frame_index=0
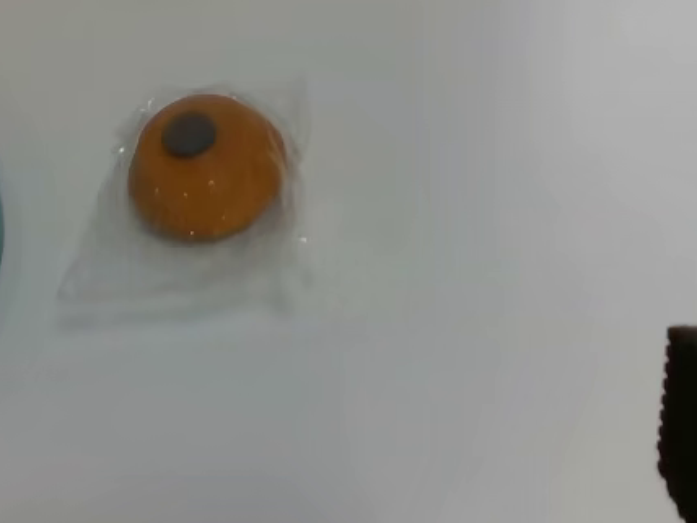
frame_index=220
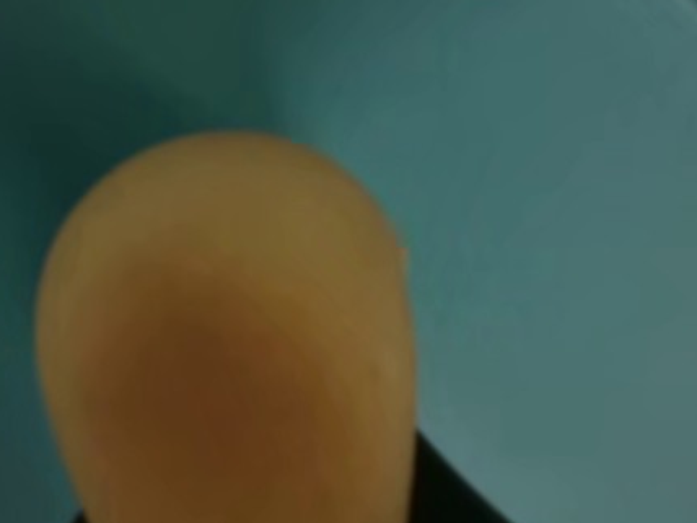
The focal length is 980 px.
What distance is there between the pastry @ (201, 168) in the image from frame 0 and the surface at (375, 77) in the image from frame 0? approx. 11.1 centimetres
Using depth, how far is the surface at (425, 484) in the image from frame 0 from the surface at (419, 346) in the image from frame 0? approx. 5.6 centimetres
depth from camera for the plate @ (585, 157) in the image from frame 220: approx. 18.3 centimetres
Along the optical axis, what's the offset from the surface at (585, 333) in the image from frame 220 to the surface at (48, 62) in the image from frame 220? approx. -2.8 centimetres
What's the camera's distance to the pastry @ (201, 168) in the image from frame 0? approx. 41.0 centimetres
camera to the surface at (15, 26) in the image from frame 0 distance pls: approx. 52.9 centimetres
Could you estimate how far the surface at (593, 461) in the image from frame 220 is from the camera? approx. 19.6 centimetres
